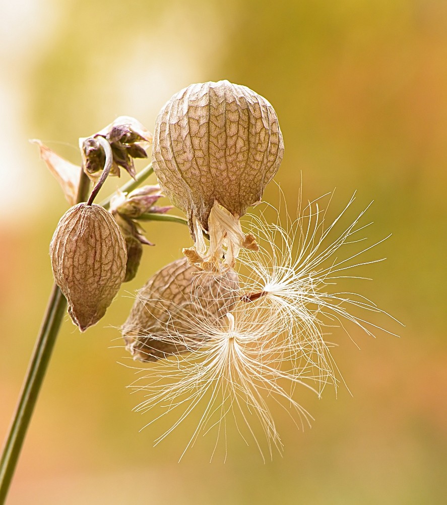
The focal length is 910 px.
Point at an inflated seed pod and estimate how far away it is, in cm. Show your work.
Pixel: (215, 156)
Edges: (211, 256), (218, 82)
Size in pixels = √((218 - 211)² + (256 - 82)²) = 174 px
Actual size ≈ 1.9 cm
Depth = focal length × actual size / size in pixels = 910 × 1.9 / 174 = 9.9 cm
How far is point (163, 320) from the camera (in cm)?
11.3
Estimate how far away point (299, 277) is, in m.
0.118
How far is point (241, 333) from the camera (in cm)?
11.8
